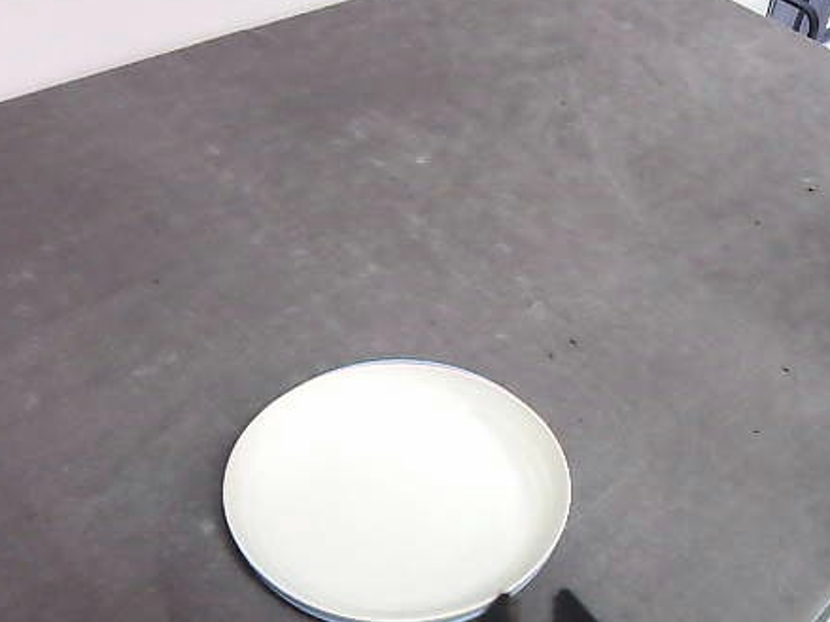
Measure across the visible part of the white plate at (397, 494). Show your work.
Real size ≈ 20.3 cm
Edge pixels: (261, 576), (533, 411)
Apparent size = √((533 − 261)² + (576 − 411)²) = 318 px
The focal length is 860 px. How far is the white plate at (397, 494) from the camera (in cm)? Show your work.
Distance from the camera = focal length × real size / apparent size = 860 × 20.3 / 318 = 54.9 cm
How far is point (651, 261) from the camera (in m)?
0.730
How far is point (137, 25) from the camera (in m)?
0.812
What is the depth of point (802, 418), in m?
0.630
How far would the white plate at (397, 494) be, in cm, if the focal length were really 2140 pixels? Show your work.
Distance from the camera = focal length × real size / apparent size = 2140 × 20.3 / 318 = 136.6 cm
